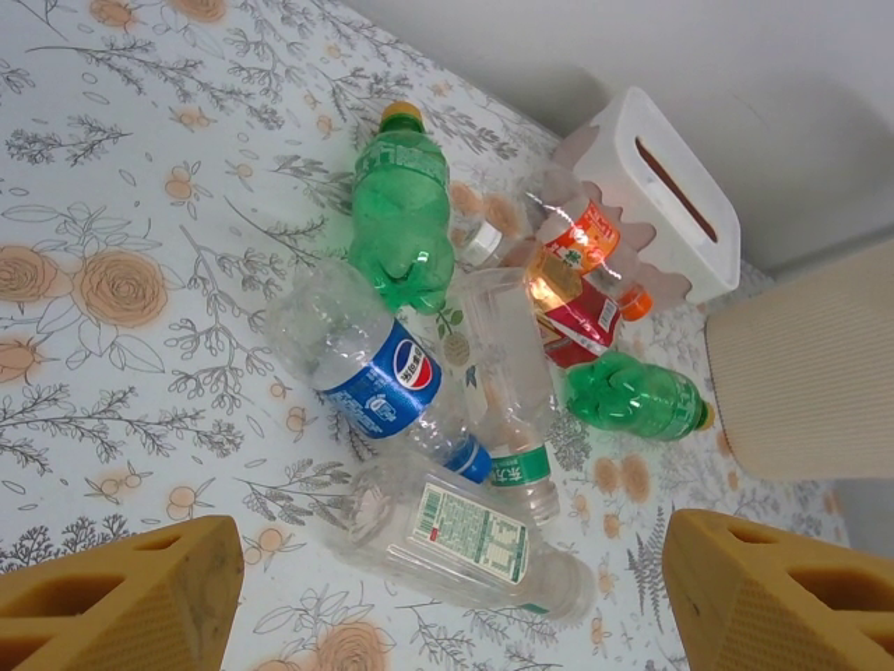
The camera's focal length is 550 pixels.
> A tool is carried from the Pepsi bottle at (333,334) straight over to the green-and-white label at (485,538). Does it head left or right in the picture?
Right.
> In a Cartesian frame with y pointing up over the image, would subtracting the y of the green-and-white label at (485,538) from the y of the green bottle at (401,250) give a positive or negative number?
Positive.
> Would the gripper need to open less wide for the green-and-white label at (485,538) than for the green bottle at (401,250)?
Yes.
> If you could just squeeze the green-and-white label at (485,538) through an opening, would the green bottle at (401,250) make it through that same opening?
No.
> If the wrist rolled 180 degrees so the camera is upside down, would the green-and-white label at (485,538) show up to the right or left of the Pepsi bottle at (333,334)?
Left.
